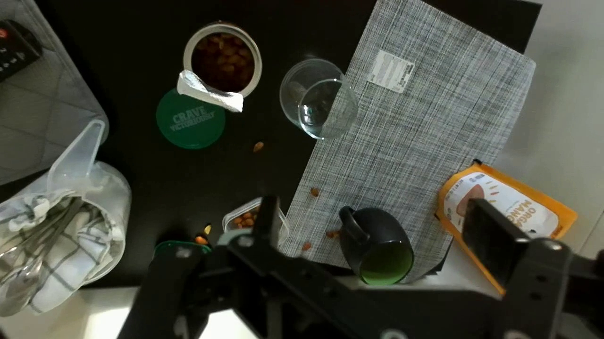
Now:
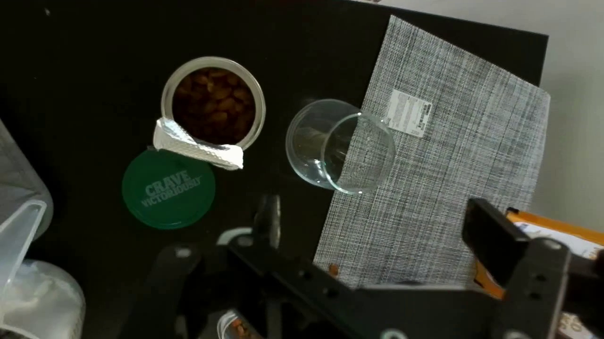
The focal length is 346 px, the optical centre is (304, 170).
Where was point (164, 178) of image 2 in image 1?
[187, 111]
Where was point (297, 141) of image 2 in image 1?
[287, 91]
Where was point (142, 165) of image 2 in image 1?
[171, 99]
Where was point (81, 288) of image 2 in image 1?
[128, 183]
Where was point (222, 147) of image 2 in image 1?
[228, 94]
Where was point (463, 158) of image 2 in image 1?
[438, 114]
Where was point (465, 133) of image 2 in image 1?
[442, 92]
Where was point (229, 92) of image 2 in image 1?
[235, 51]
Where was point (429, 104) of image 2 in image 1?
[412, 65]
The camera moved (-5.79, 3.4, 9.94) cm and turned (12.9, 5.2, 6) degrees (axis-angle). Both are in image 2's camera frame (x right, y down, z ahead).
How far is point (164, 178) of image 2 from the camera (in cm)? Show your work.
In image 1: (187, 111)
Lens distortion: small
Without the rotation = (187, 111) rotated by (-12.9, -5.2, -6) degrees = (150, 203)
Parallax in y = 203 - 178 = 25 px
Pixels from centre = 203 - 170 = 33 px
Depth = (focal length · move down - pixels from centre · move ahead) / parallax = (346 · 3.4 - 33 · 9.94) / 25 = (1176.4 - 328.02) / 25 = 848.38 / 25 = 33.9 cm
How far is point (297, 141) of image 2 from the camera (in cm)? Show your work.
In image 1: (287, 91)
Lens distortion: small
Without the rotation = (287, 91) rotated by (-12.9, -5.2, -6) degrees = (252, 174)
Parallax in x = 252 - 297 = -45 px
Pixels from centre = 252 - 304 = -52 px
Depth = (focal length · move right - pixels from centre · move ahead) / parallax = (346 · (-5.79) - (-52) · 9.94) / (-45) = (-2003.34 - (-516.88)) / (-45) = -1486.46 / (-45) = 33.0 cm
